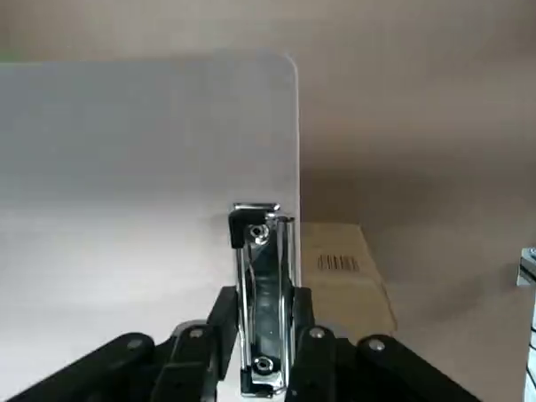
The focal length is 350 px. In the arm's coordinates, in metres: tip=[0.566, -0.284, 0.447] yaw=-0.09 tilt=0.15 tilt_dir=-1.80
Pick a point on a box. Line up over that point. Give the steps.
Box: at (351, 304)
Going straight down, the gripper lands at: (267, 305)
Error right in the picture ≈ 0.078 m
Error up in the picture ≈ -0.148 m
Picture right, in the arm's axes = (cos(yaw), sin(yaw)) = (cos(-0.09), sin(-0.09)) = (0.996, -0.090)
Picture up, in the arm's axes = (-sin(yaw), cos(yaw)) = (0.090, 0.996)
Move = error right × picture right + error up × picture up = 0.078 × (0.996, -0.090) + (-0.148) × (0.090, 0.996) = (0.064, -0.154) m
New position = tip + move = (0.566, -0.284) + (0.064, -0.154) = (0.630, -0.438) m
Length of the move = √(0.064² + (-0.154)²) = 0.167 m
Lined up before moving (within 0.02 m)? 0.167 ≥ 0.02, so no
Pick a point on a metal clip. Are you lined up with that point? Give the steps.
Metal clip: at (263, 238)
Going straight down, the gripper lands at: (267, 305)
Error right in the picture ≈ -0.001 m
Error up in the picture ≈ 0.033 m
Picture right, in the arm's axes = (cos(yaw), sin(yaw)) = (cos(-0.09), sin(-0.09)) = (0.996, -0.090)
Picture up, in the arm's axes = (-sin(yaw), cos(yaw)) = (0.090, 0.996)
Move = error right × picture right + error up × picture up = -0.001 × (0.996, -0.090) + 0.033 × (0.090, 0.996) = (0.002, 0.033) m
New position = tip + move = (0.566, -0.284) + (0.002, 0.033) = (0.568, -0.251) m
Length of the move = √(0.002² + 0.033²) = 0.033 m
Lined up (within 0.02 m)? 0.033 ≥ 0.02, so no
